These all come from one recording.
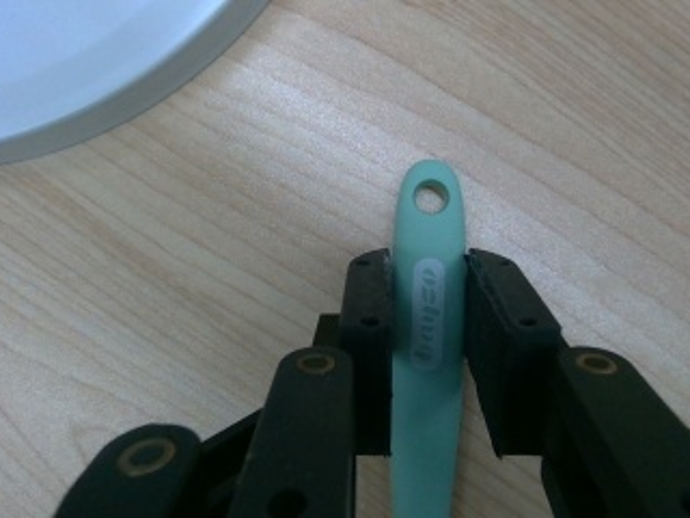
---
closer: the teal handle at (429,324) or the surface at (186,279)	teal handle at (429,324)
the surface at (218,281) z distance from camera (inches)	4.6
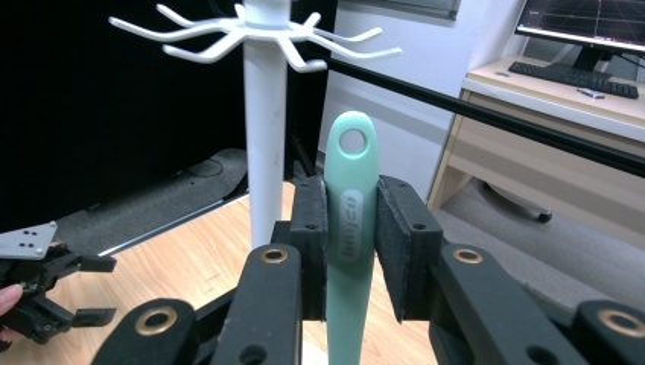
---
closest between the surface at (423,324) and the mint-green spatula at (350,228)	mint-green spatula at (350,228)
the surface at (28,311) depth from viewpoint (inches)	13.7
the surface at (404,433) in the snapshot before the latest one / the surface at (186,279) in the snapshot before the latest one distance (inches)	2.5
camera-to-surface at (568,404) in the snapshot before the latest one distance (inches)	2.4
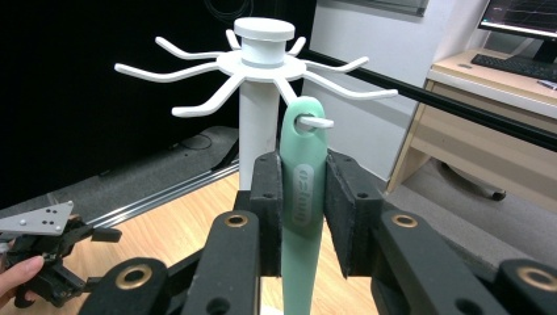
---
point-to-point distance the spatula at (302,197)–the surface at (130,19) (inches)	52.4
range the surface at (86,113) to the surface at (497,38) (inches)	81.7
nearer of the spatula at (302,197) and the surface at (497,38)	spatula at (302,197)
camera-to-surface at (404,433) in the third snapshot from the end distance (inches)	3.5
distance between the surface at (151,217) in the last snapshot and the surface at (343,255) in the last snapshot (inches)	23.0
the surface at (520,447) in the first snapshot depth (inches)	3.0
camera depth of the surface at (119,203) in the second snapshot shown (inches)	61.4
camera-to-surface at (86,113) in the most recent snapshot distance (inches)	47.9
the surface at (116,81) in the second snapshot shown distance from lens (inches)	47.9
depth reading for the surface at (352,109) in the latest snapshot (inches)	62.4
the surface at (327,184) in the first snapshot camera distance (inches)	4.5
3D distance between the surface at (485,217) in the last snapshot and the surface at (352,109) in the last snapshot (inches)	35.7
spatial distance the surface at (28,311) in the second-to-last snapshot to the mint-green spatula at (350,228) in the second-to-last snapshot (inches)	16.5
